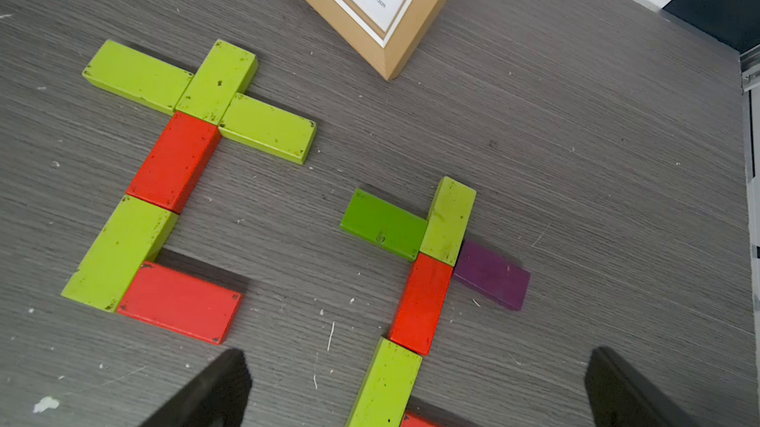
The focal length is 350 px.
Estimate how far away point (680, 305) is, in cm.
31.4
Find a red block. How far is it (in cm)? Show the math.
Position in the image: (181, 303)
Edge pixels: (130, 286), (232, 320)
Size in pixels = sqrt((232 - 130)^2 + (320 - 286)^2) = 108 px
Real size ≈ 6.1 cm
Distance = focal length * real size / size in pixels = 350 * 6.1 / 108 = 19.8 cm
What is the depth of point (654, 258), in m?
0.321
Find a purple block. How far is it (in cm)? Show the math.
Position in the image: (482, 269)
Edge pixels: (458, 257), (526, 293)
Size in pixels = sqrt((526 - 458)^2 + (293 - 257)^2) = 77 px
Real size ≈ 5.8 cm
Distance = focal length * real size / size in pixels = 350 * 5.8 / 77 = 26.4 cm
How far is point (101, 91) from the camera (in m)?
0.252
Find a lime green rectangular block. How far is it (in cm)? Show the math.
Position in the image: (224, 76)
Edge pixels: (197, 117), (241, 49)
Size in pixels = sqrt((241 - 197)^2 + (117 - 49)^2) = 81 px
Real size ≈ 5.7 cm
Distance = focal length * real size / size in pixels = 350 * 5.7 / 81 = 24.6 cm
